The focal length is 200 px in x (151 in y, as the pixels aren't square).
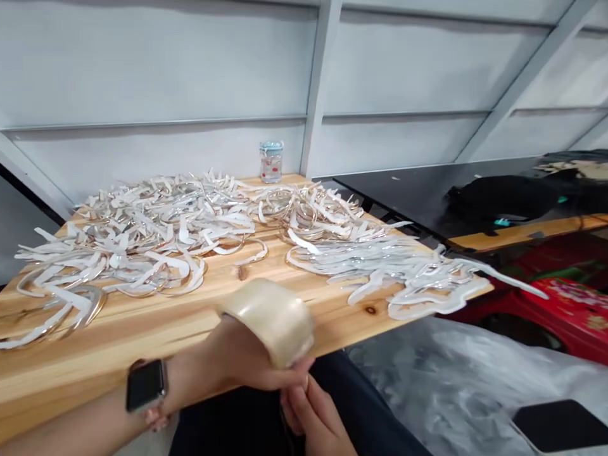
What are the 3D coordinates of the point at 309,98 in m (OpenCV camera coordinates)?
(0.014, -0.574, 0.678)

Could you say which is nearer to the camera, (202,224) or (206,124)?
(202,224)

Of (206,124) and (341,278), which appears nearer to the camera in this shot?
(341,278)

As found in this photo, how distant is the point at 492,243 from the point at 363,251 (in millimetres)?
341

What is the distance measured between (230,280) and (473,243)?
21.78 inches

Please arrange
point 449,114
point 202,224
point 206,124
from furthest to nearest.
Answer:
point 449,114
point 206,124
point 202,224

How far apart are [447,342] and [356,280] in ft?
1.88

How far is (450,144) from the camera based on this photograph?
1112mm

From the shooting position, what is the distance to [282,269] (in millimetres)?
367

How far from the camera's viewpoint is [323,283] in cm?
34.7

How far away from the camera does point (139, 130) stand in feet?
1.77

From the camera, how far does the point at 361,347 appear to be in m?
0.84

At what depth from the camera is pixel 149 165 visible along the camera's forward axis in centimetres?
58.7

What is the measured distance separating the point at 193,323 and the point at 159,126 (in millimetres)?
737

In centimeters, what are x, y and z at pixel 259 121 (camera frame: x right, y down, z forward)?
(-15.6, -48.7, 66.9)

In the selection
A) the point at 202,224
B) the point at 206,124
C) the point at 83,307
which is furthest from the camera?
the point at 206,124

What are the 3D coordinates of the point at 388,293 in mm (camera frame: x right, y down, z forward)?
(130, 139, 347)

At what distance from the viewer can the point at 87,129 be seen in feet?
1.58

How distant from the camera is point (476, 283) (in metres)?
0.40

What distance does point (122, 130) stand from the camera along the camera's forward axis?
519mm

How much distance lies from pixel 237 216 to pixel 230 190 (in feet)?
0.60

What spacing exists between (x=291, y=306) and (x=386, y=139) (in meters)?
1.00

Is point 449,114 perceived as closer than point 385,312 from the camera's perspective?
No
